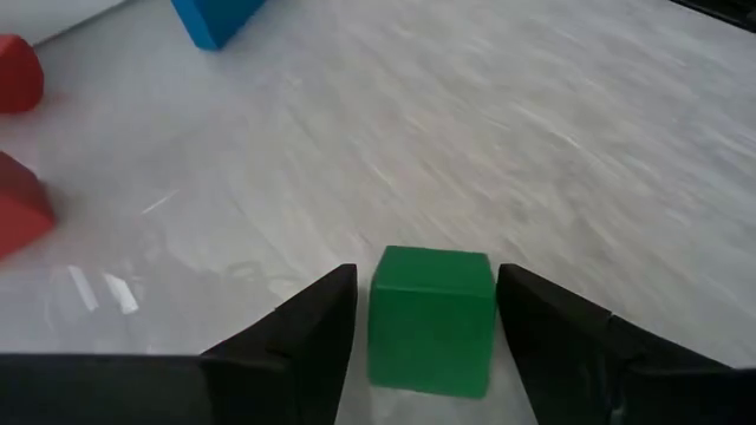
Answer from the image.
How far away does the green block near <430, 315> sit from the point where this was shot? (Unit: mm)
92

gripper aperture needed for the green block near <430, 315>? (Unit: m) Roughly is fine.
0.03

